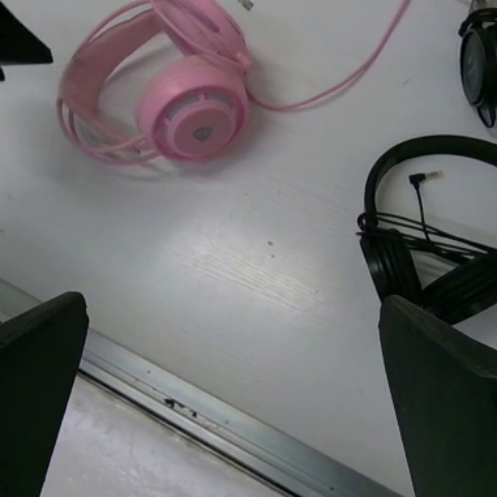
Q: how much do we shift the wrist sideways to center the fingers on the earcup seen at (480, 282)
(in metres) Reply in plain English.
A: Measured sideways from the fingers, the position of the earcup seen at (480, 282) is 0.172m right.
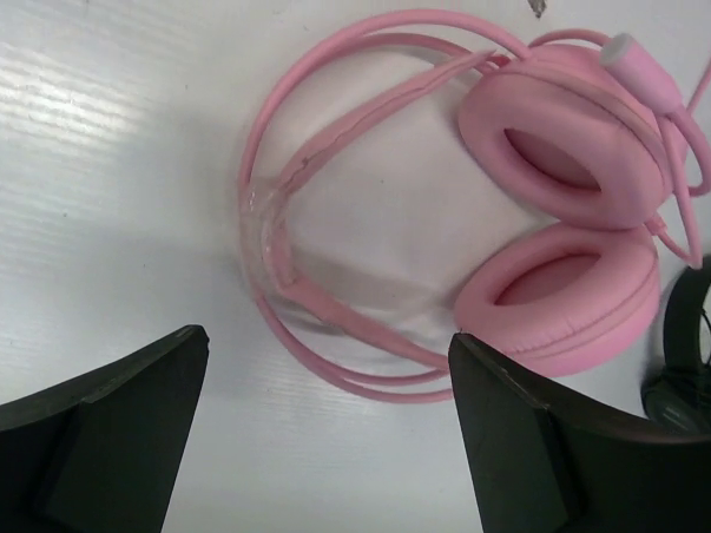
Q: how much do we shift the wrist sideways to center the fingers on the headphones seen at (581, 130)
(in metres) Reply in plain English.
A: Measured sideways from the fingers, the position of the headphones seen at (581, 130) is 0.103m right.
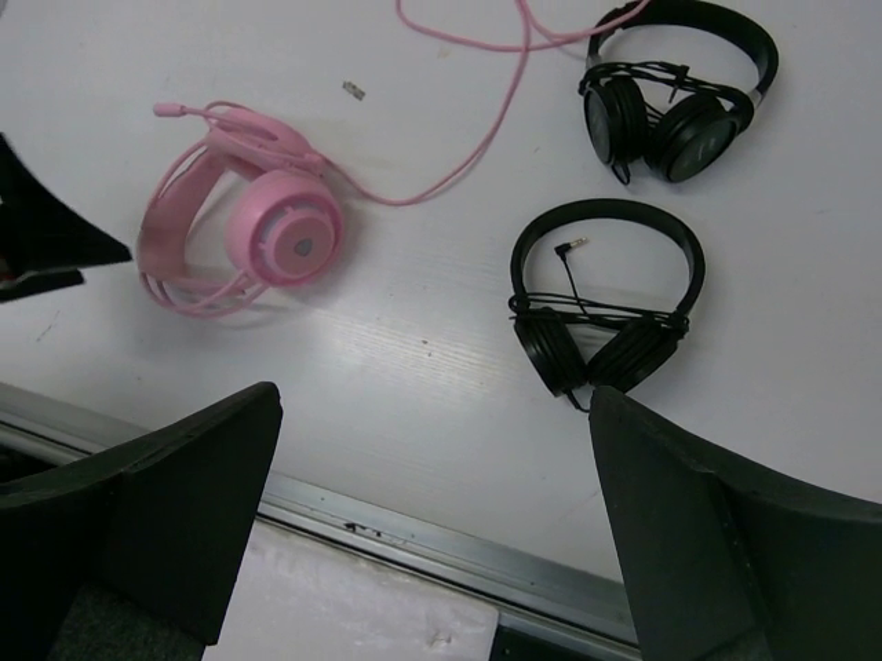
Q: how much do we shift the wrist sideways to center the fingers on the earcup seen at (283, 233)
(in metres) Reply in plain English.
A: Measured sideways from the fingers, the position of the earcup seen at (283, 233) is 0.135m left.
